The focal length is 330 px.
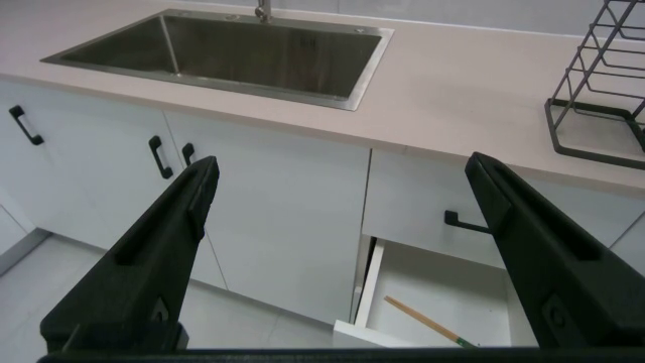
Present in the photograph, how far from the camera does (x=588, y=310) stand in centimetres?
7.3

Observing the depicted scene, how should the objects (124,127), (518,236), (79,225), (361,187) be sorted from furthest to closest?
(79,225), (124,127), (361,187), (518,236)

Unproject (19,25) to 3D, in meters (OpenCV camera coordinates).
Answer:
(-0.786, -0.417, 0.866)

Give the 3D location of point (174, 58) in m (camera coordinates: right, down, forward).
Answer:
(-0.437, -0.380, 0.992)

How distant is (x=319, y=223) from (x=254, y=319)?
20.72 inches

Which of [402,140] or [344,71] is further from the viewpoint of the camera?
[344,71]

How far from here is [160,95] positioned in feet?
1.869

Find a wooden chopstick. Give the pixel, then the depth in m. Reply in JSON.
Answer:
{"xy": [424, 322], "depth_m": 0.692}

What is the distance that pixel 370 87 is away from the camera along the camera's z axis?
599mm

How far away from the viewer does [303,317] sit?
1010mm

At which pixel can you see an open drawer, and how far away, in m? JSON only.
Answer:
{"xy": [433, 303], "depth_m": 0.723}

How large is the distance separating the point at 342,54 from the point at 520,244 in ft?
2.689

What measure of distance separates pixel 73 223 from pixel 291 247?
753 mm

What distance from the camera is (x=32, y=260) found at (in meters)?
1.145

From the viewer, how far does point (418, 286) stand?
74.8cm

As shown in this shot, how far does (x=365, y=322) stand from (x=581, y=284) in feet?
1.748

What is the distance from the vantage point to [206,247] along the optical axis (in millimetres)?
850

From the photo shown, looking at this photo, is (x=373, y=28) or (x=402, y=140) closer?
(x=402, y=140)

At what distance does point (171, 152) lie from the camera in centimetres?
65.3
